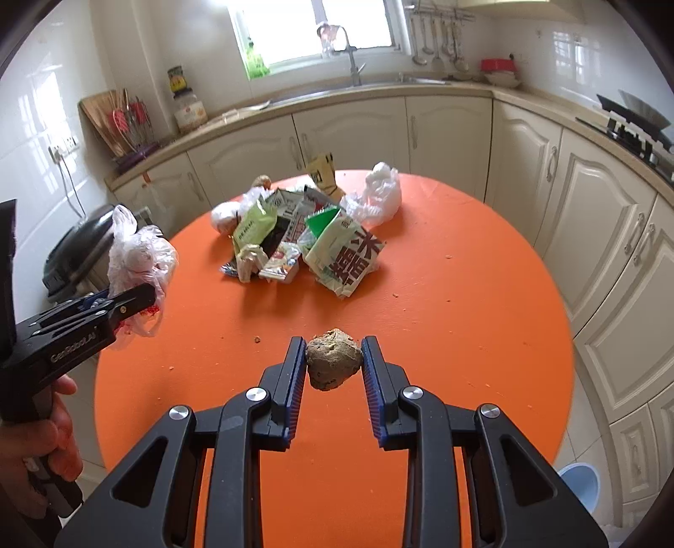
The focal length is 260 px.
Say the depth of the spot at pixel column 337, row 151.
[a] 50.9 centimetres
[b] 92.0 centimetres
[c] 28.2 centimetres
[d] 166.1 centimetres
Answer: b
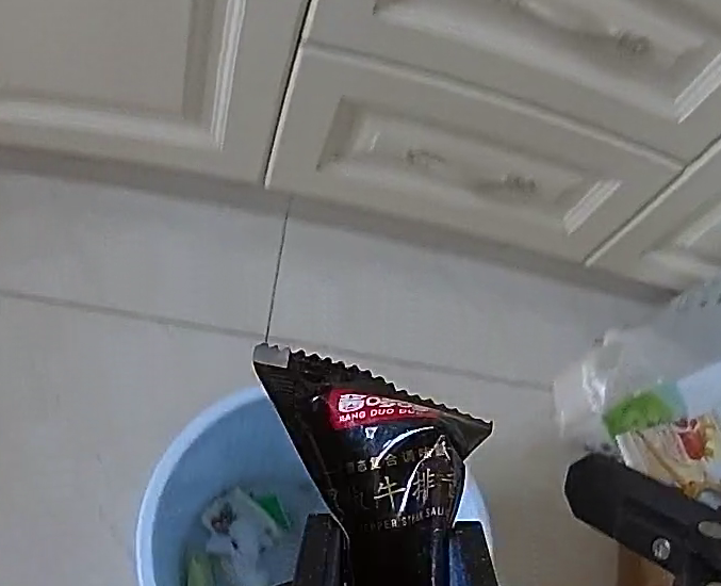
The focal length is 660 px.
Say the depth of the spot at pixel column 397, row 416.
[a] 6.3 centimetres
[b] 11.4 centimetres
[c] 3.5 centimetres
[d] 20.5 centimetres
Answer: b
